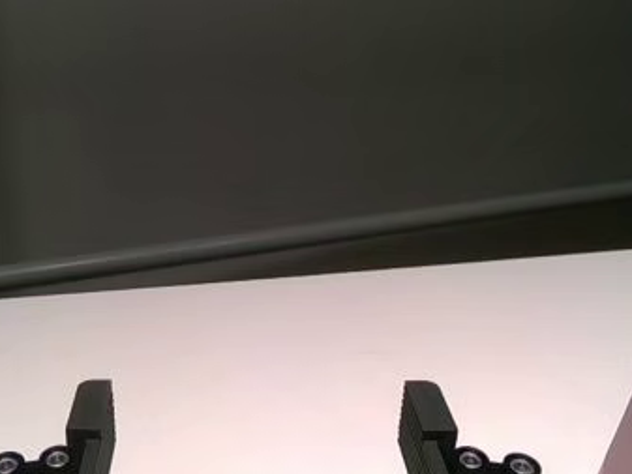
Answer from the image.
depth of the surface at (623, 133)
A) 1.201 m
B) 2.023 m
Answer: A
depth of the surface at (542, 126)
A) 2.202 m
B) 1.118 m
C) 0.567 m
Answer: B
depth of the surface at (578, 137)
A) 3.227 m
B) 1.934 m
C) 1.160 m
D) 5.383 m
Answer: C
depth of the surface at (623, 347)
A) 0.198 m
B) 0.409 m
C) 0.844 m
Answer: B
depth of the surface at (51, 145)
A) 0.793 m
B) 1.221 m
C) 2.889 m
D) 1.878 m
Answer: A
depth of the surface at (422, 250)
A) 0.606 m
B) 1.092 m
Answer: B
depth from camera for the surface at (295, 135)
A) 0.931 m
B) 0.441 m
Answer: A
